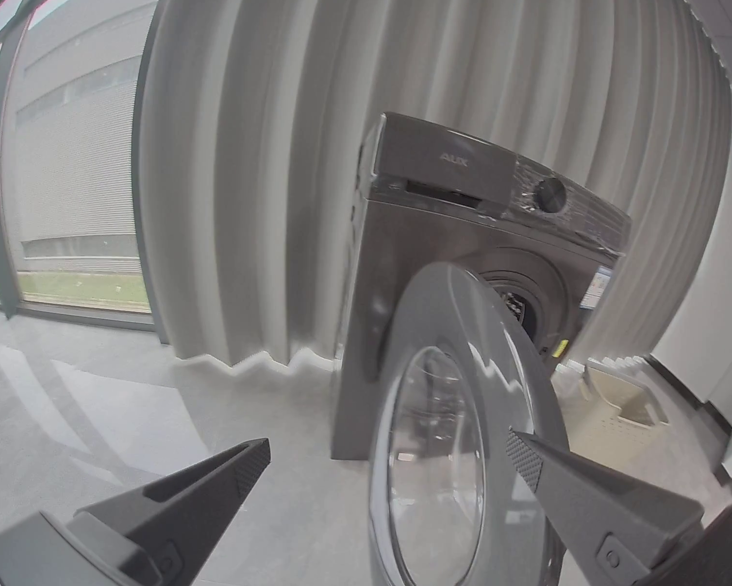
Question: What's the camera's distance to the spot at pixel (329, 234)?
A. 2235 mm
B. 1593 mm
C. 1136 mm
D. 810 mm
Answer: D

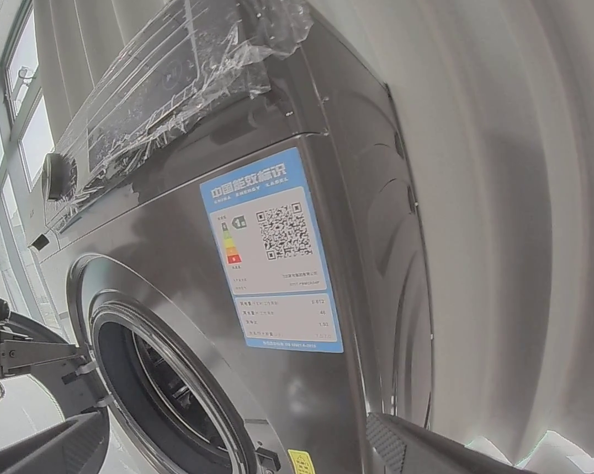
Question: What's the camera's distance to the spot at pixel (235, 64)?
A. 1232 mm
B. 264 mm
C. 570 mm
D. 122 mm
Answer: D

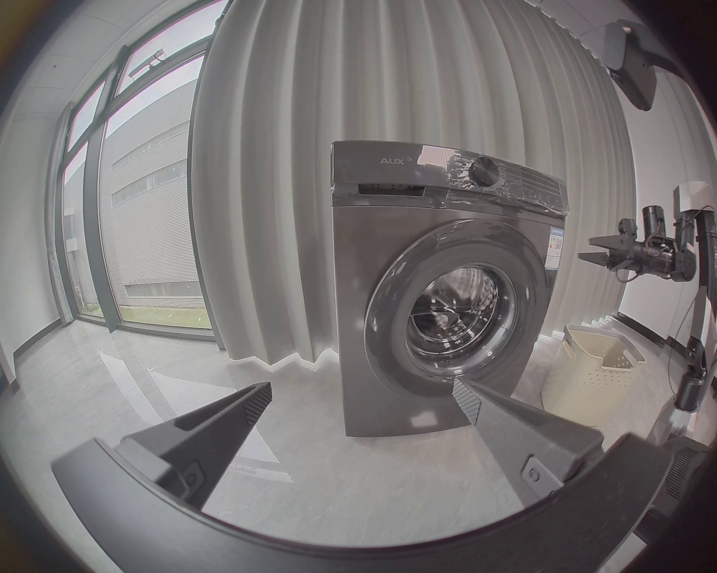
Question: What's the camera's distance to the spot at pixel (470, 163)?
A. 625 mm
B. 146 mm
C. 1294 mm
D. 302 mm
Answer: D

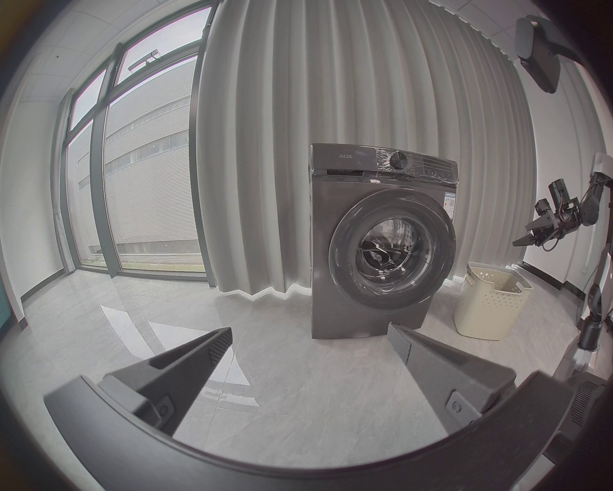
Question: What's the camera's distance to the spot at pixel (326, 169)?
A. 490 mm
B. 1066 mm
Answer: A

